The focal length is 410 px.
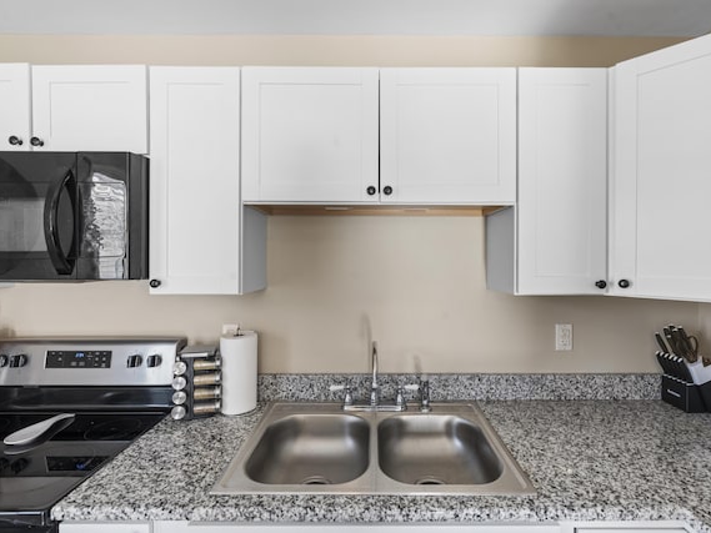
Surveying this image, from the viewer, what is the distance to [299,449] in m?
1.61

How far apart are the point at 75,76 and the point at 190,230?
27.3 inches

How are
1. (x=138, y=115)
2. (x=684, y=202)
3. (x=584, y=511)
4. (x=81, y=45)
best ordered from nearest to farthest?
1. (x=584, y=511)
2. (x=684, y=202)
3. (x=138, y=115)
4. (x=81, y=45)

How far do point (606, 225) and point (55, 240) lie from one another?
1891mm

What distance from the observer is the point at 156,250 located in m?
1.53

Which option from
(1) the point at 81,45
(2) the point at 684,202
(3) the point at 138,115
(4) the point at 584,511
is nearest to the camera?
(4) the point at 584,511

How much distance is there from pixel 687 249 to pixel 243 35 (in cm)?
190

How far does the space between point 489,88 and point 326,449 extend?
4.93 ft

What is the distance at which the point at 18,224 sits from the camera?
4.59 feet

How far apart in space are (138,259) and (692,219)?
6.09 ft

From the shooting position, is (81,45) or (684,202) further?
(81,45)

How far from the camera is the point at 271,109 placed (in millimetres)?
1504

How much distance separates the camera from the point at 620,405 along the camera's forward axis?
1.67 metres

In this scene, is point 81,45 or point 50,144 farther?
point 81,45

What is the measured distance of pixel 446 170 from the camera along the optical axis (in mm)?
1475

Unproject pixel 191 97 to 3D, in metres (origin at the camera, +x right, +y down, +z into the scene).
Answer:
(-0.59, -0.61, 1.52)

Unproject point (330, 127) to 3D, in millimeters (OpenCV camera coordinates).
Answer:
(-88, -500, 1488)

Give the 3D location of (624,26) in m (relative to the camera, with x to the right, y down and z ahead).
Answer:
(1.13, -1.01, 1.67)

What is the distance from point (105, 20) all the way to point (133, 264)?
3.47 feet

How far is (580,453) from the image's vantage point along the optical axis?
1258 millimetres

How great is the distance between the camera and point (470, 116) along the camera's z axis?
1.47 metres

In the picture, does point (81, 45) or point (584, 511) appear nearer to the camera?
point (584, 511)

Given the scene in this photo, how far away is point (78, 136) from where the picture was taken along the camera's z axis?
1.54 m
